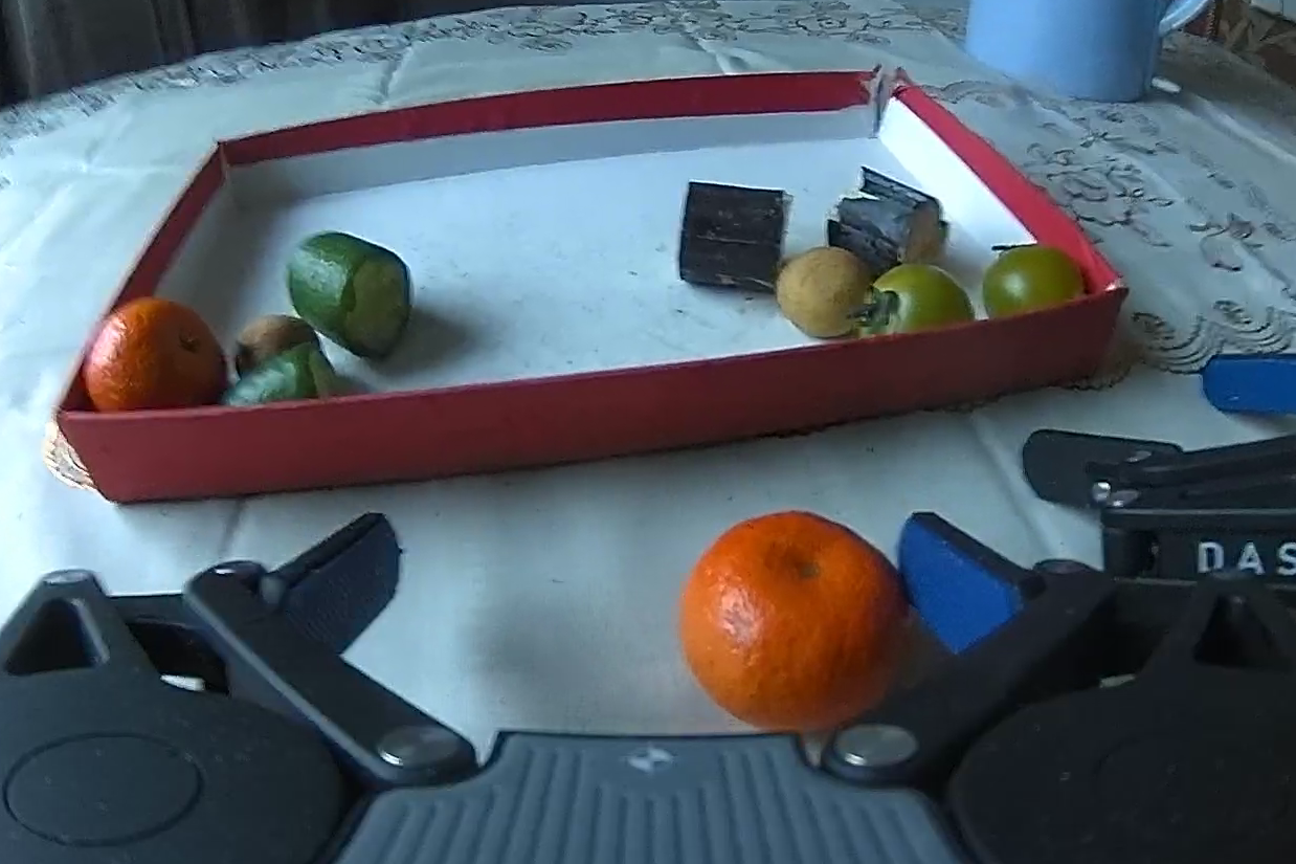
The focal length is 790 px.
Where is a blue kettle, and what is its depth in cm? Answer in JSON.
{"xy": [1069, 10], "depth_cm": 45.0}
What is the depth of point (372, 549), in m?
0.13
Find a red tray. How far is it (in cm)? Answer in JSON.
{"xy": [557, 336], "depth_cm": 24.3}
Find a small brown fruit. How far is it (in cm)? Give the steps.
Pixel: (819, 289)
Edges: (805, 332), (837, 248)
Size in pixels = sqrt((837 - 805)^2 + (332 - 248)^2) = 90 px
True size ≈ 2.7 cm
Distance = focal length * true size / size in pixels = 790 * 2.7 / 90 = 23.7 cm
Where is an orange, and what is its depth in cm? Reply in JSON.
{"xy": [796, 611], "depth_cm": 13.1}
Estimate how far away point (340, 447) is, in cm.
17.9
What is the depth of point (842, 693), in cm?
12.5
